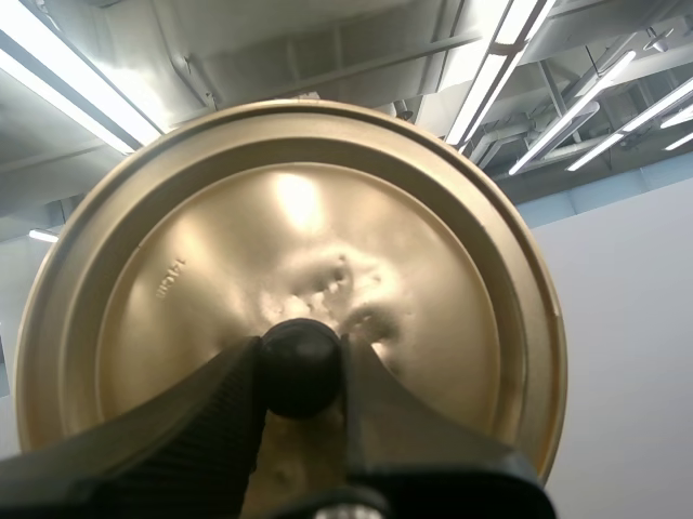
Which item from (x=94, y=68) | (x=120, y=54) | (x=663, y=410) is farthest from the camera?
(x=120, y=54)

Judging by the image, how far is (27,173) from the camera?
2.68 meters

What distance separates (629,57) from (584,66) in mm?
776

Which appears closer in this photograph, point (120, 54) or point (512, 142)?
point (120, 54)

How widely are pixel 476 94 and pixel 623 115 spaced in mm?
2868

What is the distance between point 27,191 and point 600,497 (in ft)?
11.84

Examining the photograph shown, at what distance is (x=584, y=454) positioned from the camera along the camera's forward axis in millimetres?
527

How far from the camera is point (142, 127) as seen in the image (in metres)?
2.15

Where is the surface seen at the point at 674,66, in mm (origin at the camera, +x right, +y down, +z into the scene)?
(2712, -1631, 3539)

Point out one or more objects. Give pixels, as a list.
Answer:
- gold lid [293, 293]

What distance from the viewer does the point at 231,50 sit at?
2114mm

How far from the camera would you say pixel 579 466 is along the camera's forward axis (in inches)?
20.68

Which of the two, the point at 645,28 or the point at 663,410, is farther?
the point at 645,28

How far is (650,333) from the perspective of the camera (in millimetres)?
539

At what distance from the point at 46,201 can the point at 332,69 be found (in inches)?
93.54

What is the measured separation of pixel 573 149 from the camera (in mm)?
4885

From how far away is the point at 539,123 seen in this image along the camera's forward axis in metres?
4.51

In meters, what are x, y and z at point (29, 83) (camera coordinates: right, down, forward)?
(-1.242, -0.670, 1.597)
